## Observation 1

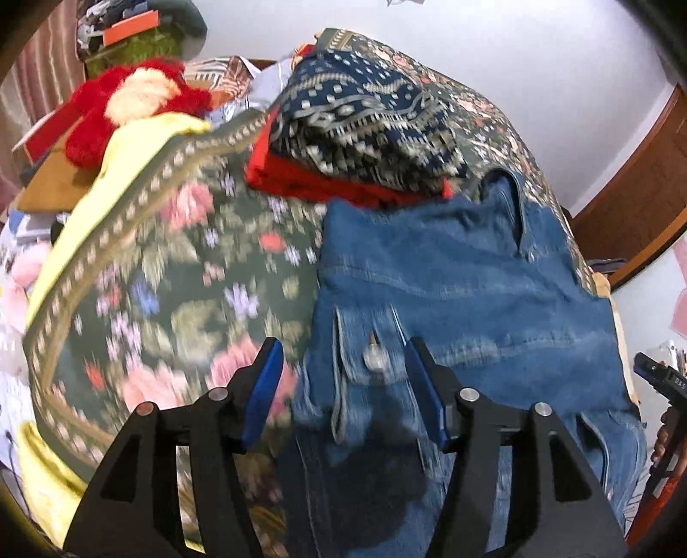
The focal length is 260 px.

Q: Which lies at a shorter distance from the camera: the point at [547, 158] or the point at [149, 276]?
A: The point at [149, 276].
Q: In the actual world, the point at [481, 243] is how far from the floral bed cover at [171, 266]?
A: 12.0 inches.
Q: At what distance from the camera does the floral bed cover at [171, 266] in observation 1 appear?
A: 6.6 inches.
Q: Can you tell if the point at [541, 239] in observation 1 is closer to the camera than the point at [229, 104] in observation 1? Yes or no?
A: Yes.
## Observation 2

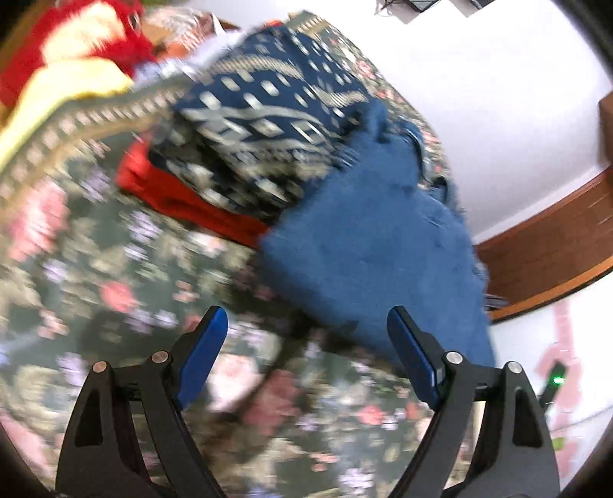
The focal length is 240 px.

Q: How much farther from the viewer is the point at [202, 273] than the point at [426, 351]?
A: 3.9 inches.
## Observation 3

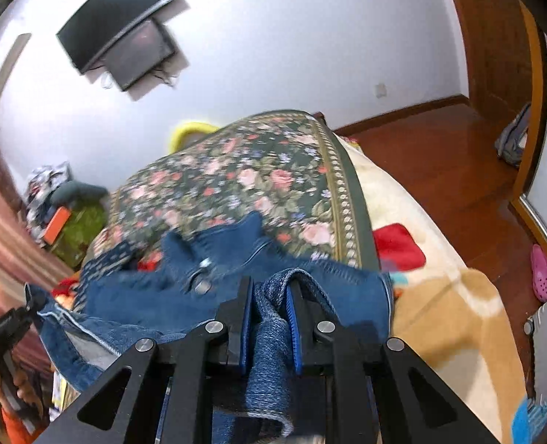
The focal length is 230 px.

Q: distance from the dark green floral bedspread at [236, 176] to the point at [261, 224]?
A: 7.3 inches.
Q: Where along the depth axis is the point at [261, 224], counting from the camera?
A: 13.3 inches.
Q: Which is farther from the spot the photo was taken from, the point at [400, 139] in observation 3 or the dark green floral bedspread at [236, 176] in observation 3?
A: The point at [400, 139] in observation 3.
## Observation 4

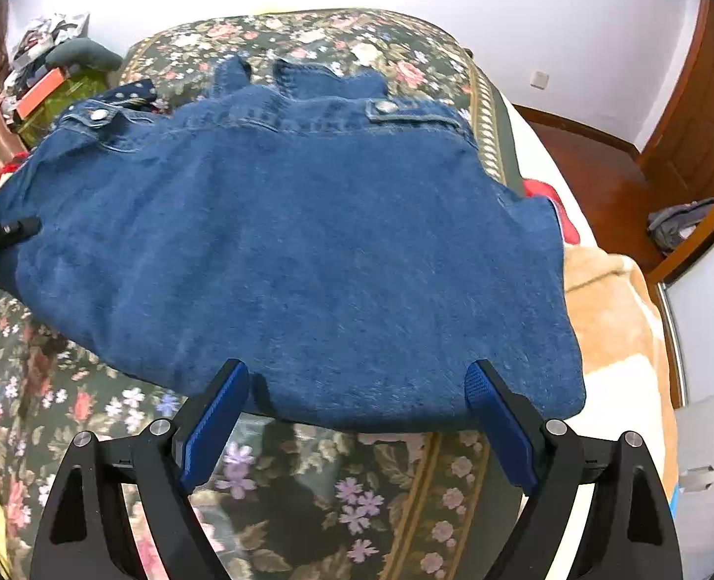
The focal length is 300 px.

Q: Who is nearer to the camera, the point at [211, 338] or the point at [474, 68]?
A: The point at [211, 338].
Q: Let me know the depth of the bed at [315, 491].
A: 4.8 inches.
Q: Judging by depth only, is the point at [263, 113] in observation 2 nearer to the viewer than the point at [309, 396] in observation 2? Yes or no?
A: Yes.
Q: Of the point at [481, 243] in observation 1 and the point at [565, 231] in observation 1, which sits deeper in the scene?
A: The point at [565, 231] in observation 1.
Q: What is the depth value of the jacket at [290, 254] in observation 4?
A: 5.8 inches.
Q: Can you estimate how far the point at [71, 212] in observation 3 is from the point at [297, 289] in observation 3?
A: 71.0 inches.
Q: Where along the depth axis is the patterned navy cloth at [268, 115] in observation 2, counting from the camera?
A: 4.9 inches.
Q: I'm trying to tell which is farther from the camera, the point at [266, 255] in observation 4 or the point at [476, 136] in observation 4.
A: The point at [476, 136] in observation 4.
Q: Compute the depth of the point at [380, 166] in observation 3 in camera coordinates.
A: 45.0 inches.
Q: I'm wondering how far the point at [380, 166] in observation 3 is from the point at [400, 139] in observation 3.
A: 12.3 inches.
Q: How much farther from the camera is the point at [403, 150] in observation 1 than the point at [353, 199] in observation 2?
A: 2.9 inches.
